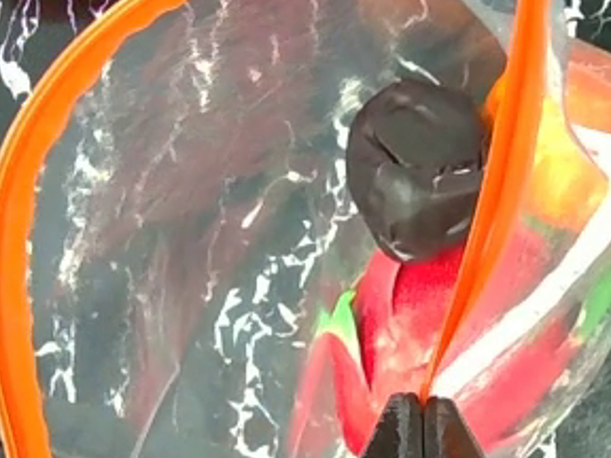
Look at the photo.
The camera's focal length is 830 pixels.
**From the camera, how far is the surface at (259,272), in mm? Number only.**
440

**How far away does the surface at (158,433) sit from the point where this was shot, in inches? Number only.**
18.2

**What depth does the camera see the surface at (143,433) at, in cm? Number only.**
46.6

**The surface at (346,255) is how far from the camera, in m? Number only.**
0.418

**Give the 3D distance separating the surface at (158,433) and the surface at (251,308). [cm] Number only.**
9.0

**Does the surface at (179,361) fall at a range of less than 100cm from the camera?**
yes

